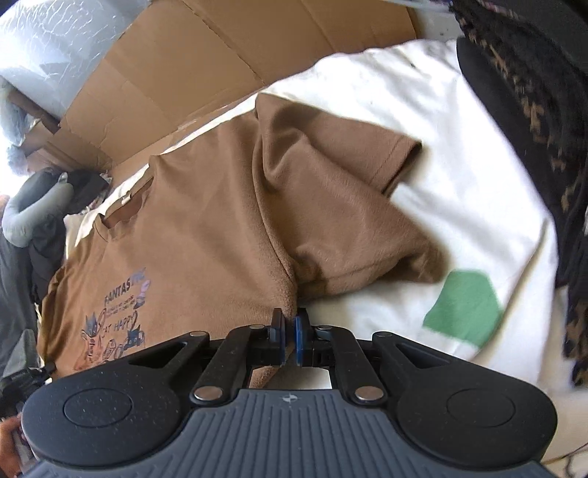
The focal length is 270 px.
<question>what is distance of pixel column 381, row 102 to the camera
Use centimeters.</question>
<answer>The depth is 18.2 centimeters.</answer>
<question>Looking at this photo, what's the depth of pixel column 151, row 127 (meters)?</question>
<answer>That's 0.400 meters.</answer>
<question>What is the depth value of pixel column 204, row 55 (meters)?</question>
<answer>About 0.263 meters from the camera.</answer>
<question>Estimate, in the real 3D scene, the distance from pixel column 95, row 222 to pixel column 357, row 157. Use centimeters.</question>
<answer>45.6 centimeters</answer>
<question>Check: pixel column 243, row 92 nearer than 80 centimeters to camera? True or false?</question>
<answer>True.</answer>
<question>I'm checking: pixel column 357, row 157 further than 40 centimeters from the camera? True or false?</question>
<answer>False.</answer>
